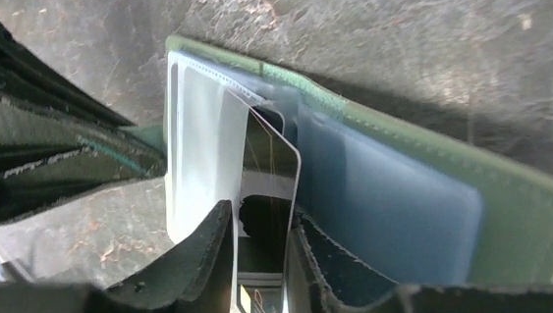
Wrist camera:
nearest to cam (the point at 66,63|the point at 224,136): the point at 224,136
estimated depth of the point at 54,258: 0.40m
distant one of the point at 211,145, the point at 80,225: the point at 80,225
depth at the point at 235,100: 0.15m
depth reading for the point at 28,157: 0.17m
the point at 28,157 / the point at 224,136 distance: 0.08m
